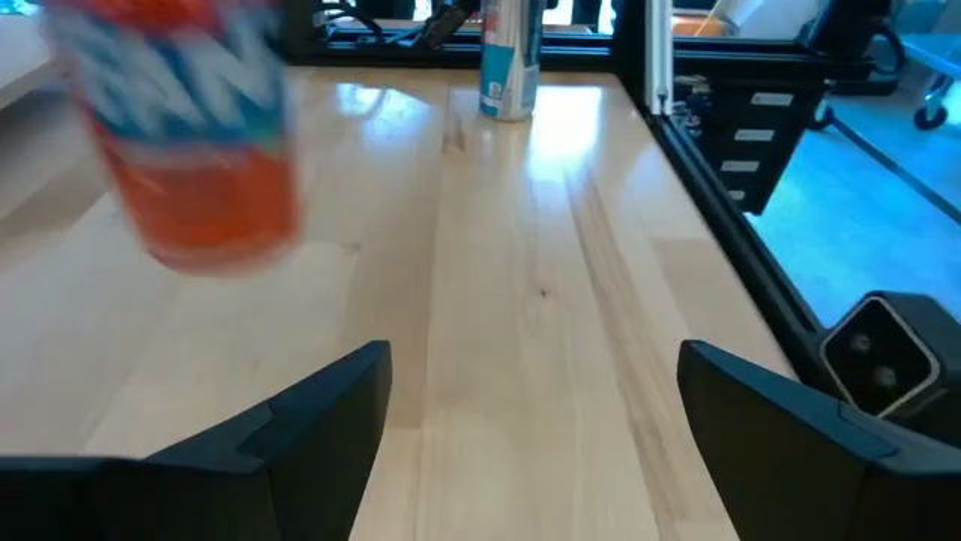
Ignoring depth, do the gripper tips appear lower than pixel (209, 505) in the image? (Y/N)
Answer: N.
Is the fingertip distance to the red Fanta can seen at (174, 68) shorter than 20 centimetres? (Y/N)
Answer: Y.
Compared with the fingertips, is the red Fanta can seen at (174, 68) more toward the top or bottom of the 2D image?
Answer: Top.
